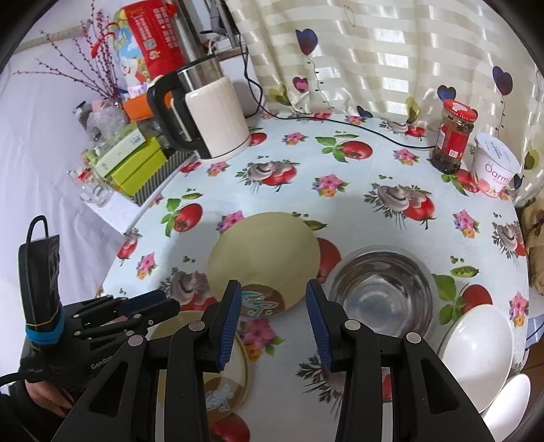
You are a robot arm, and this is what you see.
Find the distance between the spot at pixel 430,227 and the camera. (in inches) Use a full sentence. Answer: The spot at pixel 430,227 lies at roughly 9.4 inches from the camera.
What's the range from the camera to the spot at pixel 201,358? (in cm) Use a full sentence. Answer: The spot at pixel 201,358 lies at roughly 6.4 centimeters from the camera.
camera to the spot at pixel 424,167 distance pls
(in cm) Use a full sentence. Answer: The spot at pixel 424,167 appears at a camera distance of 30.2 centimeters.
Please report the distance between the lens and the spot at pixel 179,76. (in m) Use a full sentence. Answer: Measured from the camera, the spot at pixel 179,76 is 0.289 meters away.
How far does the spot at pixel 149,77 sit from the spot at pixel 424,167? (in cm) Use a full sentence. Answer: Taking depth into account, the spot at pixel 424,167 and the spot at pixel 149,77 are 70.0 centimeters apart.
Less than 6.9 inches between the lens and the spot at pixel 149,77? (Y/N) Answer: N.
